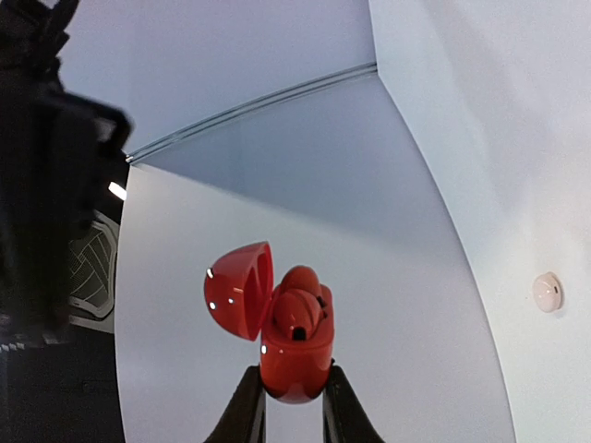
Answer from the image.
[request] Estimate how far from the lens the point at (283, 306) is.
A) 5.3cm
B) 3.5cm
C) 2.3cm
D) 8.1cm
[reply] D) 8.1cm
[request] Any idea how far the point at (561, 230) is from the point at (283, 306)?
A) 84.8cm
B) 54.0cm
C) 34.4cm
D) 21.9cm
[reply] C) 34.4cm
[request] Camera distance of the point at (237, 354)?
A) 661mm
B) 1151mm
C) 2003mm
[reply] A) 661mm
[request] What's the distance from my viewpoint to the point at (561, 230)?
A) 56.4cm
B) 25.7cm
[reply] B) 25.7cm
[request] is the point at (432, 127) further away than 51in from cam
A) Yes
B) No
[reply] B) No
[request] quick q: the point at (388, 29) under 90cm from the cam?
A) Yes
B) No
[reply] A) Yes
